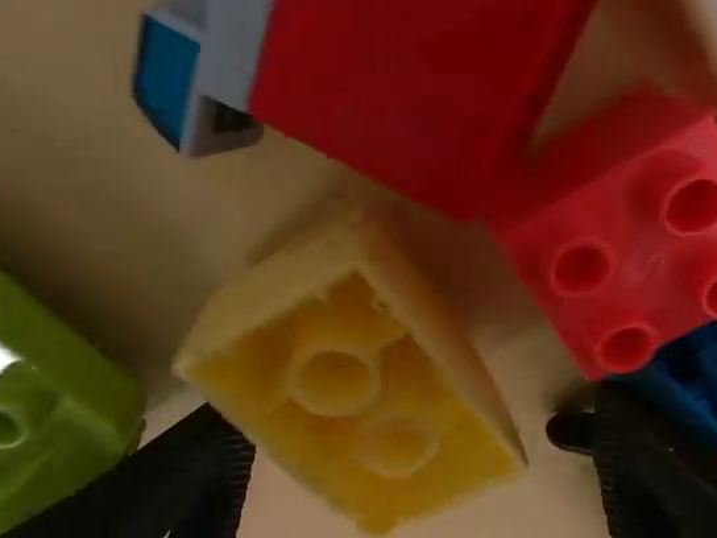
[request] Suppose the picture is spun 180°: on which side of the green block @ <42, 405> does the red block @ <635, 235> land, right or left?
[reply] left
[request] If a divider were set up midway between the green block @ <42, 405> and the red block @ <635, 235>, which compartment would the green block @ <42, 405> end up in, from the camera's view: right or left?
[reply] left
